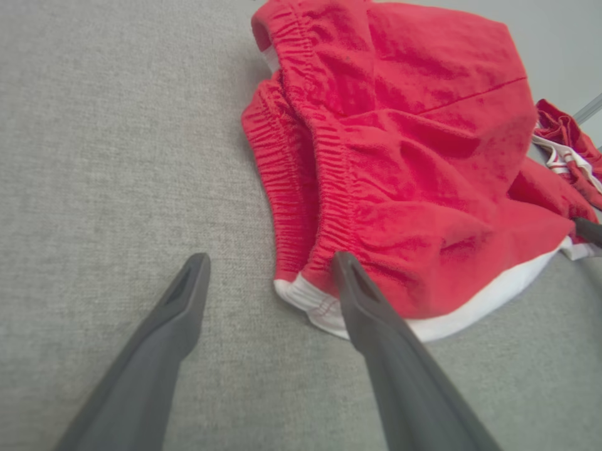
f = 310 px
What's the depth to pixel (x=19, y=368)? 3.0 inches
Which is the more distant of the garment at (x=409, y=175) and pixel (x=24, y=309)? the garment at (x=409, y=175)
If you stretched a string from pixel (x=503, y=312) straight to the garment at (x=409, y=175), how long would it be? 3.8 inches
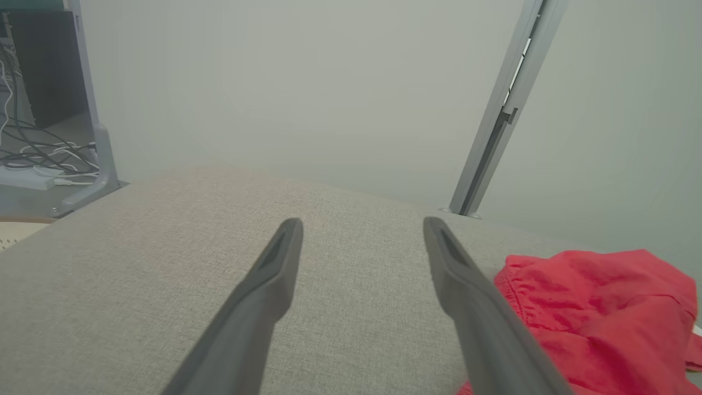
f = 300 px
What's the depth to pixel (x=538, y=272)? 9.8 inches
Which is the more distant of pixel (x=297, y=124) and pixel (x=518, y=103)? pixel (x=297, y=124)
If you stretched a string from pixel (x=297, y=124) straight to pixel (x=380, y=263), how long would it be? 19.8 inches
